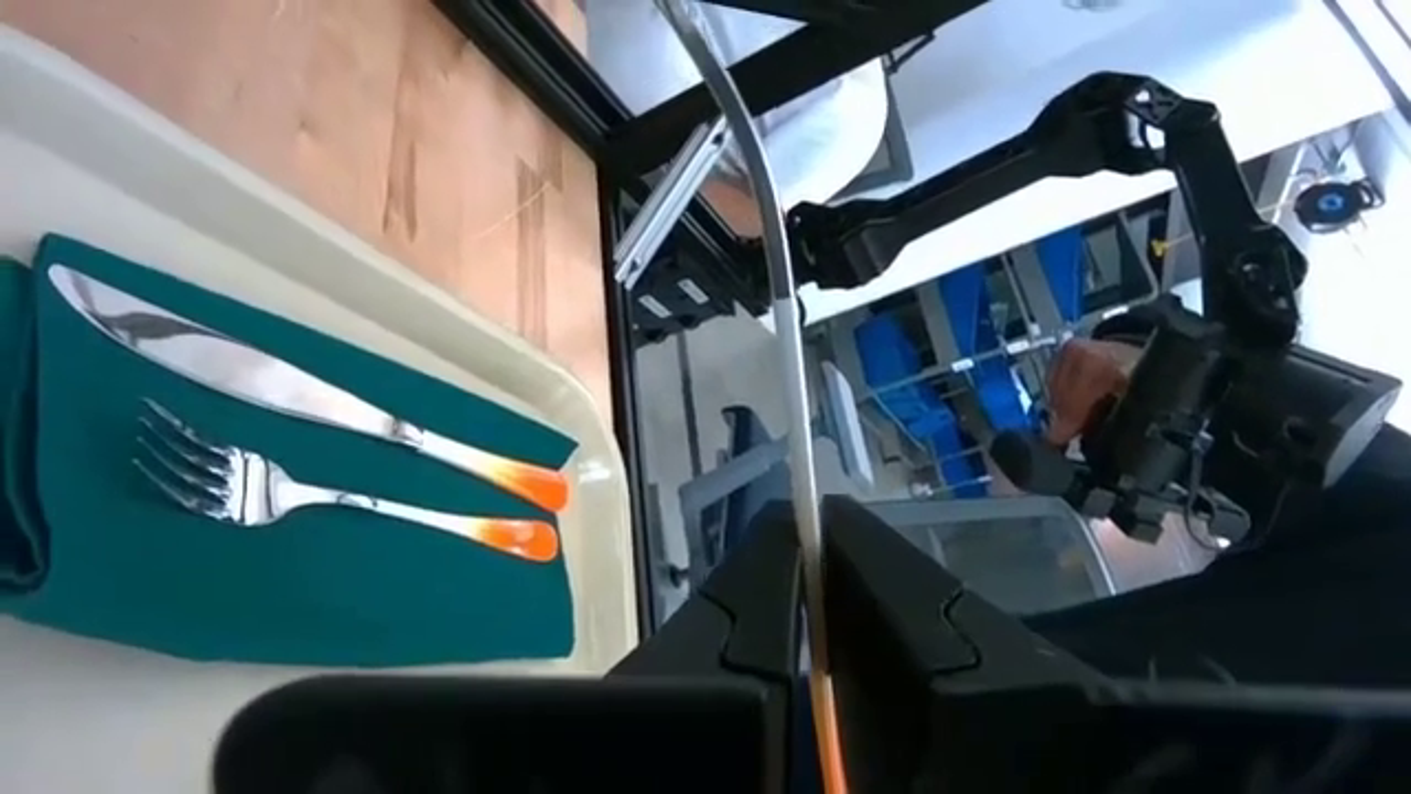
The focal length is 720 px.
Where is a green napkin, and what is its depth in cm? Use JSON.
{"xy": [340, 585], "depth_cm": 25.1}
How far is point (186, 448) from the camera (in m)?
0.217
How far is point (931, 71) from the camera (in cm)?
314.9
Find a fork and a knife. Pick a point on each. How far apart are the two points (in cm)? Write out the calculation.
Fork: pixel (223, 481), depth ≈ 22.5 cm
Knife: pixel (188, 349), depth ≈ 22.8 cm
Offset in the image plane ≈ 4.5 cm
Depth offset = 22.8 − 22.5 = 0.3 cm
Total distance = √(offset in the image plane² + depth offset²) = √(4.5² + 0.3²) = 4.5 cm
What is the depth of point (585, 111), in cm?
54.9
